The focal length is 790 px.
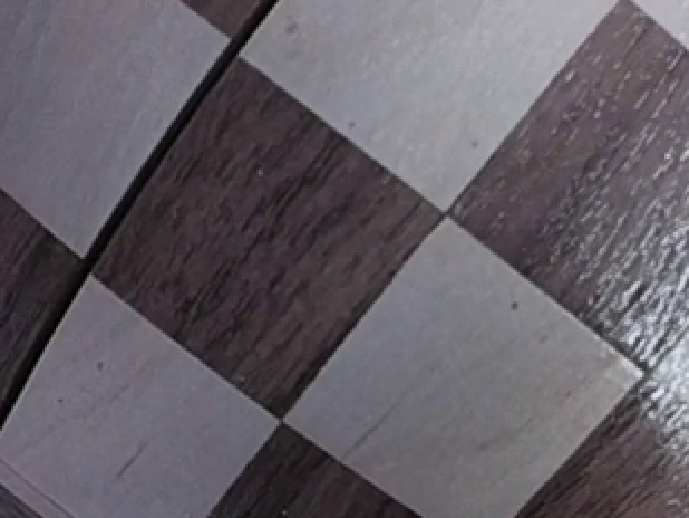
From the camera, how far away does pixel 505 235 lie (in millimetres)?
83

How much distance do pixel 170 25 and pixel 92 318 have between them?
0.115ft

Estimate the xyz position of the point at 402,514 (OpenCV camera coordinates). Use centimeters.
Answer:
(0.7, 3.1, 9.2)

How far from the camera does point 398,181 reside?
0.084 meters

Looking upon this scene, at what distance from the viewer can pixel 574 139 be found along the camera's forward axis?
0.264ft

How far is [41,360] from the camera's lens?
0.094 metres

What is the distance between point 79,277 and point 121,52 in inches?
1.04

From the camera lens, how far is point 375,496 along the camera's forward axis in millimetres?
92

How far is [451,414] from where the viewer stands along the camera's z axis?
3.48 inches

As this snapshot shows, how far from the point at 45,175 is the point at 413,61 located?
0.146ft

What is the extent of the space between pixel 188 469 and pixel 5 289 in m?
0.032

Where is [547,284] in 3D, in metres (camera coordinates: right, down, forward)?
(0.022, 0.003, 0.084)

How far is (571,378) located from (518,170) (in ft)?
0.080

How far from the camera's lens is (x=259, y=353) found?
0.090m

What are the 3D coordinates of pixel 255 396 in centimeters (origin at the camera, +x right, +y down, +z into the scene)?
(-1.1, 1.6, 9.1)

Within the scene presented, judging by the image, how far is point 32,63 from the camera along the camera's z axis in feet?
0.283

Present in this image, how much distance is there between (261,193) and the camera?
0.281 feet
